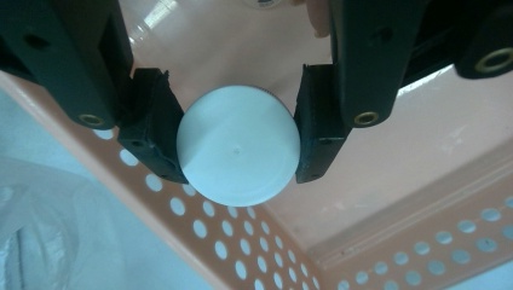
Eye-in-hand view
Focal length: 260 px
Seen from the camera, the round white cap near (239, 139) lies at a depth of 0.078 metres.
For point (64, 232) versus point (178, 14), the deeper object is point (64, 232).
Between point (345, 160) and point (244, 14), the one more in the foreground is point (244, 14).
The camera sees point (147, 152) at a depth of 0.077 metres.
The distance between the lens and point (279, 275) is 0.153 metres.
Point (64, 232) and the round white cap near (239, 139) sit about 0.214 metres from each other.
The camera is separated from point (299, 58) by 0.158 metres.
